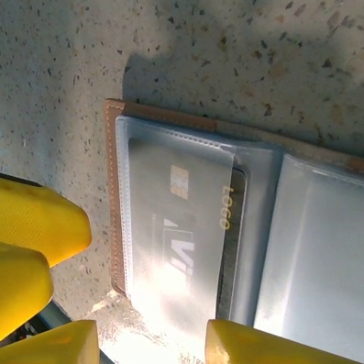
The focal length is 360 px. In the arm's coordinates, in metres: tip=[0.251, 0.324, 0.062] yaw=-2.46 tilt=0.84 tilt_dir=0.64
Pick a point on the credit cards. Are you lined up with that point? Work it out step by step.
Credit cards: pixel (182, 228)
Spot straight below the gripper: (244, 273)
Gap right in the picture ≈ -0.027 m
Gap up in the picture ≈ 0.006 m
Picture right, in the arm's axes = (cos(yaw), sin(yaw)) = (cos(-2.46), sin(-2.46)) = (-0.777, -0.630)
Picture up, in the arm's axes = (-sin(yaw), cos(yaw)) = (0.630, -0.777)
Move = gap right × picture right + gap up × picture up = -0.027 × (-0.777, -0.630) + 0.006 × (0.630, -0.777) = (0.025, 0.012) m
Target = tip + move = (0.251, 0.324) + (0.025, 0.012) = (0.276, 0.336) m
Length of the move = √(0.025² + 0.012²) = 0.028 m
Lined up (within 0.02 m)? 0.028 ≥ 0.02, so no
